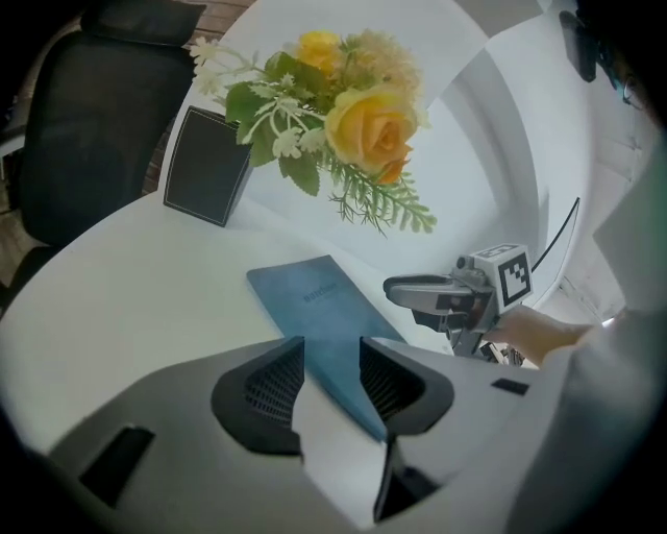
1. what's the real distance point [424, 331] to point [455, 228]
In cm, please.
Approx. 54 cm
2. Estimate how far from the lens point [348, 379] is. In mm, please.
Approx. 135 mm
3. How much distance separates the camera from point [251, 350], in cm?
Approx. 8 cm
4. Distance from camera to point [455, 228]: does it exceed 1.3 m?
No
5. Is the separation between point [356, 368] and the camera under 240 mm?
Yes
